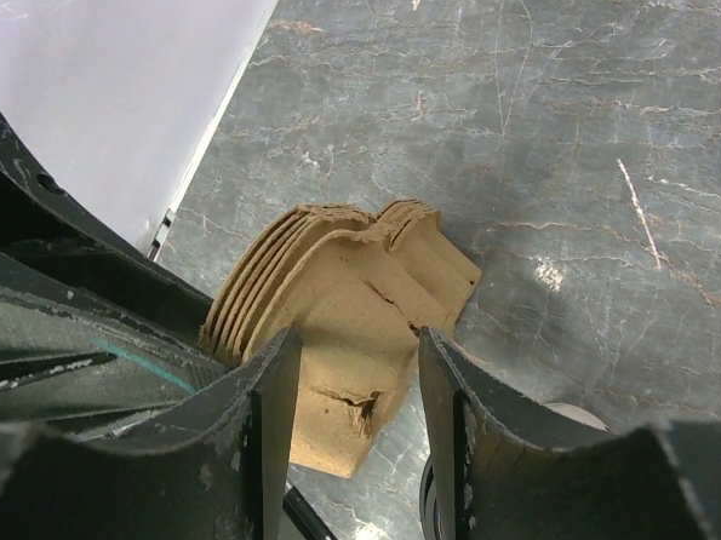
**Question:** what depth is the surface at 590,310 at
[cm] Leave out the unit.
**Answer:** 28.2

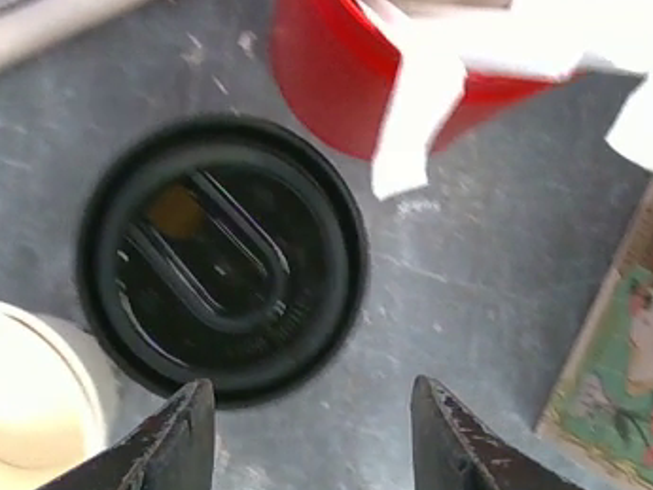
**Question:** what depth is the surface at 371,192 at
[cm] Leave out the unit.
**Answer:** 34.3

